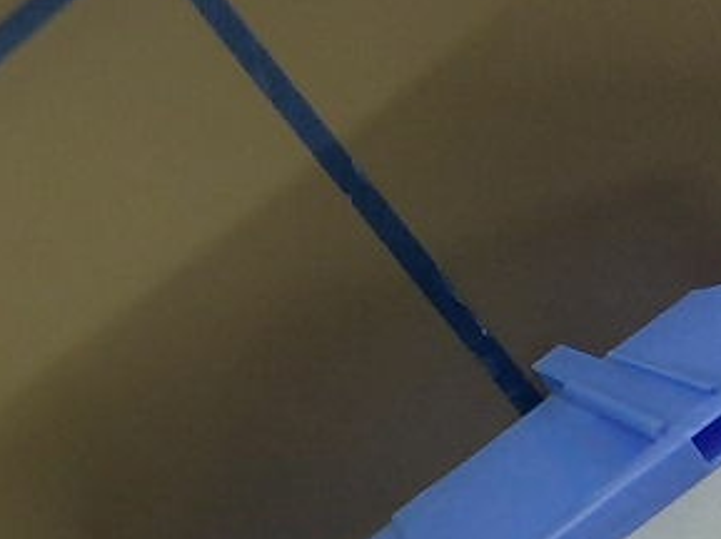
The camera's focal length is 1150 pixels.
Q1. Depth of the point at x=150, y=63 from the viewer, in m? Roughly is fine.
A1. about 0.40 m

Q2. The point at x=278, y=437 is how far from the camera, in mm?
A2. about 411 mm

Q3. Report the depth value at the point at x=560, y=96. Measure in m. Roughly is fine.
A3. about 0.42 m

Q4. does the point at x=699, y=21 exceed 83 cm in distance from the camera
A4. no

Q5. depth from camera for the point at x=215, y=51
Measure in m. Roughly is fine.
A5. about 0.40 m

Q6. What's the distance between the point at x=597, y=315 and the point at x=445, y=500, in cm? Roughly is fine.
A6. about 9 cm

